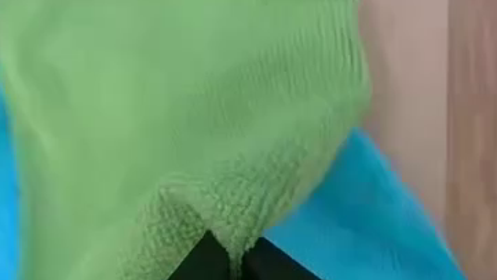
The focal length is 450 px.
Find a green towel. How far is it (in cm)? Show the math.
Location: (183, 73)
Endpoints: (11, 128), (367, 101)
Span in the image = sqrt((367 - 11)**2 + (128 - 101)**2) = 357 px
Physical span ~ 15.2 cm
Depth = focal length * physical span / span in the image = 450 * 15.2 / 357 = 19.2 cm
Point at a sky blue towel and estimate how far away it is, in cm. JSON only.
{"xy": [361, 235], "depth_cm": 17.1}
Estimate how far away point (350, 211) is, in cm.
17.0
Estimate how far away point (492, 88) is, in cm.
15.9
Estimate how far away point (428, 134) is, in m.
0.167
